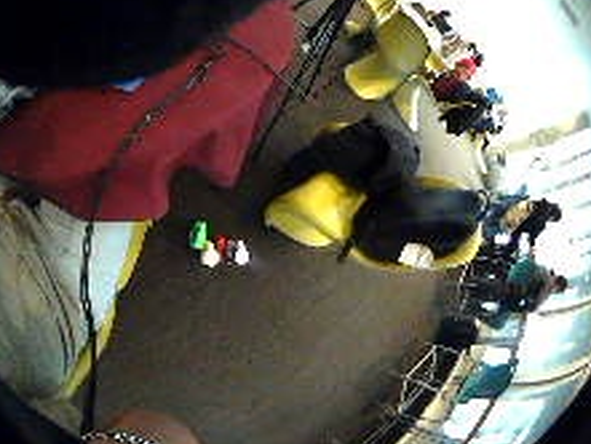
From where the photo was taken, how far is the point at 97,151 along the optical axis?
0.185 m

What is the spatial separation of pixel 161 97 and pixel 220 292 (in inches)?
37.12

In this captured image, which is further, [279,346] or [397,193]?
[279,346]

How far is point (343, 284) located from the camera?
139.0 centimetres

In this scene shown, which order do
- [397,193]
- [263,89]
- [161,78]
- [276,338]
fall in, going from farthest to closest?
[276,338], [397,193], [263,89], [161,78]

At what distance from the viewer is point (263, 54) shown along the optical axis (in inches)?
11.13

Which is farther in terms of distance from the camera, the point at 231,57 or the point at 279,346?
the point at 279,346

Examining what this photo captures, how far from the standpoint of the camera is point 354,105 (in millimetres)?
1666

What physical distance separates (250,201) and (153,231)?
20.42 inches

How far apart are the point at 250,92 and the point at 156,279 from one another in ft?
3.036

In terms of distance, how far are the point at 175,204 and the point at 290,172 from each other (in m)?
0.583

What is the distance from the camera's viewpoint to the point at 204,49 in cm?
23.8

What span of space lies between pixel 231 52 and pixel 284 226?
0.898 meters

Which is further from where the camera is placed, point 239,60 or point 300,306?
point 300,306

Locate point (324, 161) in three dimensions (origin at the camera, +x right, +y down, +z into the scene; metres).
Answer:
(0.123, -0.242, 0.795)

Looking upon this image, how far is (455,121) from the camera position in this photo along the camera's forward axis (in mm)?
1607

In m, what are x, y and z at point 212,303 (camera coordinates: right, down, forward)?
(-0.400, 0.420, 0.942)

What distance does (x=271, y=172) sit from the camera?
116.8cm

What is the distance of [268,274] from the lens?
3.654 ft

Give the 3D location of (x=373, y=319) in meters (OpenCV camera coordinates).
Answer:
(0.621, 0.802, 1.533)

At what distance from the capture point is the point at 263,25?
28.0 cm

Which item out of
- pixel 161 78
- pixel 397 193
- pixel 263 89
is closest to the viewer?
pixel 161 78

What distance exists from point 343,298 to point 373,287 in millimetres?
321
